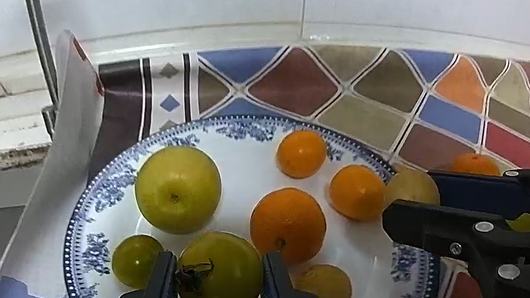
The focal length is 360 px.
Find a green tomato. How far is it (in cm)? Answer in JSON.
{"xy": [135, 255], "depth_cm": 17.2}
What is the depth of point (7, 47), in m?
0.291
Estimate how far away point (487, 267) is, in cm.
8.3
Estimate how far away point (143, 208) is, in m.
0.189
